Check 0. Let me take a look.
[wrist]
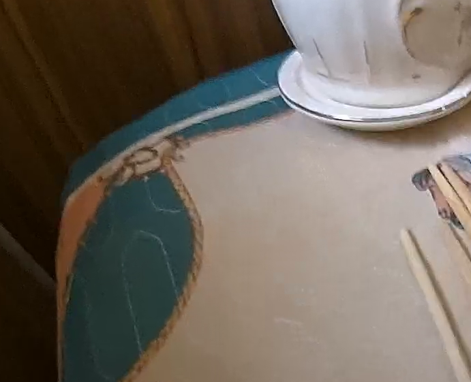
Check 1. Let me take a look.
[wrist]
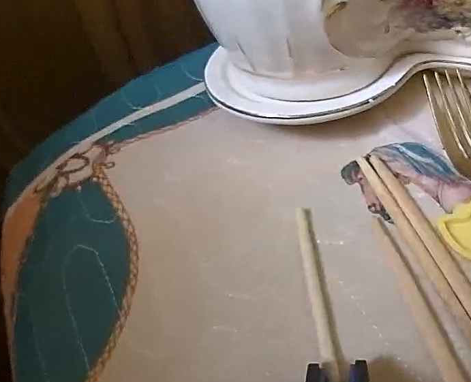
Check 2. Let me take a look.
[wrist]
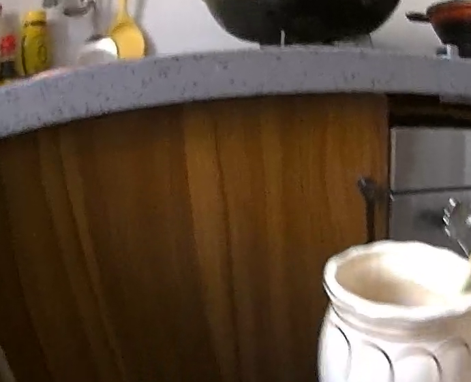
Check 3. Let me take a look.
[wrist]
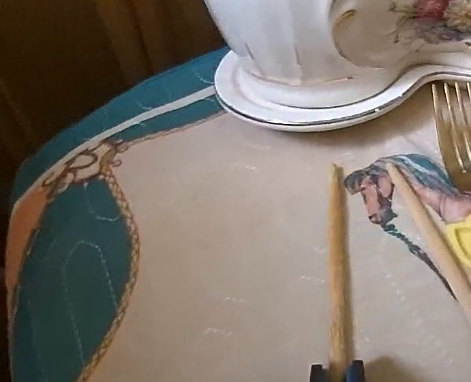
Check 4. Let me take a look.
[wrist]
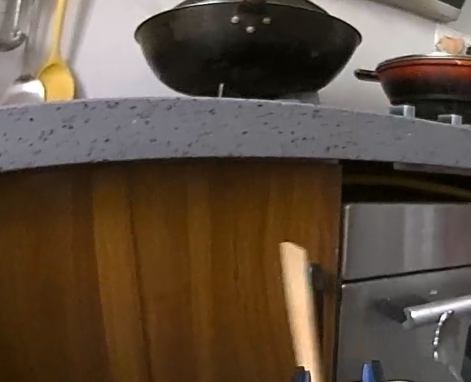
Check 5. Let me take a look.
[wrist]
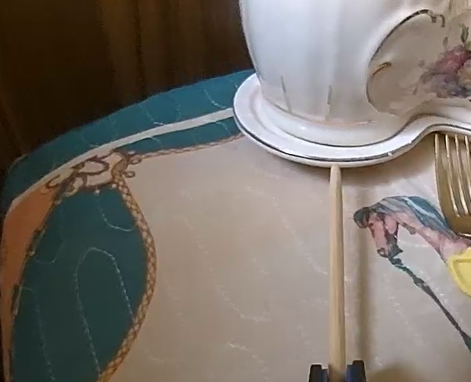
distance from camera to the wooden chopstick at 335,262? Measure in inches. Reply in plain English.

It's roughly 6.0 inches from the lens.

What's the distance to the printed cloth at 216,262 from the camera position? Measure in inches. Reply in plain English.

It's about 6.7 inches away.

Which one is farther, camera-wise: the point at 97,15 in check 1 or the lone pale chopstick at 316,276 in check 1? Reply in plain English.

The point at 97,15 in check 1, by depth.

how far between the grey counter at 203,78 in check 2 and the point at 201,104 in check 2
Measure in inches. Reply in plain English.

1.4 inches

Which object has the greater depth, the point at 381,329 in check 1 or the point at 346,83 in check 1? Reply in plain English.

The point at 346,83 in check 1 is more distant.

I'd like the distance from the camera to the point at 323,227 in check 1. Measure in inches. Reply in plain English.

6.1 inches or so.

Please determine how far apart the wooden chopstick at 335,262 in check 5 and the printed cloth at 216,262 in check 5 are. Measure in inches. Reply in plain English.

They're about 1.9 inches apart.

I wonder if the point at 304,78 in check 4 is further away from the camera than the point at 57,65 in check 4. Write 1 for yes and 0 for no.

0

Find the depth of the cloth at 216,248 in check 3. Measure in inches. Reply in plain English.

Approximately 6.4 inches.

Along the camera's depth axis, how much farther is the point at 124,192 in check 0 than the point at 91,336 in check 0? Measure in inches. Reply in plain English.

Roughly 2.1 inches farther from the camera.

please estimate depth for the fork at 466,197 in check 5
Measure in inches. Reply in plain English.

About 7.3 inches from the camera.

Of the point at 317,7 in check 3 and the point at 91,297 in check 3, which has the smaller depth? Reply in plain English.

It looks like the point at 317,7 in check 3 is nearer.

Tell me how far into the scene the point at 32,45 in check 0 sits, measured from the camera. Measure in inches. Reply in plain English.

Maybe 13.5 inches.

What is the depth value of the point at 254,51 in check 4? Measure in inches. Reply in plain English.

About 21.2 inches from the camera.

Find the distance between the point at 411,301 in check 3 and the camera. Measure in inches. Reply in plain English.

Somewhere near 5.0 inches.

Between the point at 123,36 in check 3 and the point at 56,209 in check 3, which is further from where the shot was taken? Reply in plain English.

Looks like the point at 123,36 in check 3.

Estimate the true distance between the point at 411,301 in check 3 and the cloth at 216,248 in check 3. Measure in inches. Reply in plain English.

About 3.0 inches apart.

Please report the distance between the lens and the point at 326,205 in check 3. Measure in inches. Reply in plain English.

Its depth is about 6.5 inches.

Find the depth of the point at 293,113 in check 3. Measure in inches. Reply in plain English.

That's 6.8 inches.

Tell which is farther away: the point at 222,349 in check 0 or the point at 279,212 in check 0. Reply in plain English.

It's the point at 279,212 in check 0.

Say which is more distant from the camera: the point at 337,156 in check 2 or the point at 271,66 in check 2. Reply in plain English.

That would be the point at 337,156 in check 2.

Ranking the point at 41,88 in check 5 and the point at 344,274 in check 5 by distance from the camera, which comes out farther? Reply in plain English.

The point at 41,88 in check 5 is farther.

